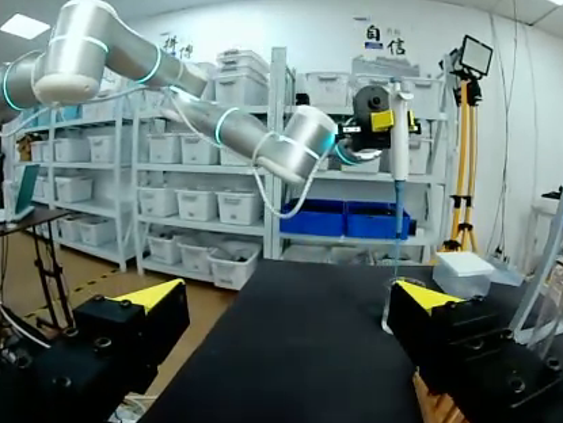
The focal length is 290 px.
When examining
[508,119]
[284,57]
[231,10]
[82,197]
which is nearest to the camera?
[284,57]

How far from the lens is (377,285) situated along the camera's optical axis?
1.986 feet

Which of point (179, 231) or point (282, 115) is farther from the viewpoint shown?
point (179, 231)

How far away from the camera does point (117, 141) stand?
2.074 meters

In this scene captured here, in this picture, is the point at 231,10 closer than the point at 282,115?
No

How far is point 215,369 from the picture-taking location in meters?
0.338

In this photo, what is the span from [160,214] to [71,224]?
132.1cm

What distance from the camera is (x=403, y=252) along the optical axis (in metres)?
2.225

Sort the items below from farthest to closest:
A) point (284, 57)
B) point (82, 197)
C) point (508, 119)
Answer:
point (82, 197), point (508, 119), point (284, 57)

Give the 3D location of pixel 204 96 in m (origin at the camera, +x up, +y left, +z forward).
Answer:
(0.828, 0.574, 1.924)

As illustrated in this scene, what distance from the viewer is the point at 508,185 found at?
2021mm

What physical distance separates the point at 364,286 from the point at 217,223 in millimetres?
1600

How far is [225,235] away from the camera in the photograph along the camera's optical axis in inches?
92.97

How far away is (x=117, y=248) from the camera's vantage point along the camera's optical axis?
2.441 meters

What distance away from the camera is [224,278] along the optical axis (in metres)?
1.946

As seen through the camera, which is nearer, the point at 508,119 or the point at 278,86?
the point at 278,86

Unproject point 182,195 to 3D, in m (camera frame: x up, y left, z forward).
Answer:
(0.108, 0.743, 2.058)

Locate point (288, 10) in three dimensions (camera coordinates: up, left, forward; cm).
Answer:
(183.4, -4.9, 215.2)

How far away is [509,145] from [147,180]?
350.0 centimetres

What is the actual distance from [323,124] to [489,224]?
236.3cm

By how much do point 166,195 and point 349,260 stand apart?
4.872 feet

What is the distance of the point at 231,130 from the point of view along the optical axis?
2.067 feet

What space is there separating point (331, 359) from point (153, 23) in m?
3.391
